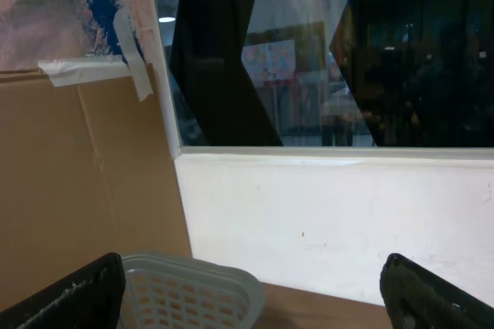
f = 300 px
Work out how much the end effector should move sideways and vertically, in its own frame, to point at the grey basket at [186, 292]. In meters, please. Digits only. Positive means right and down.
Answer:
-0.105, 0.333
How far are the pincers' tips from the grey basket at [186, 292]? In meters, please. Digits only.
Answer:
0.444
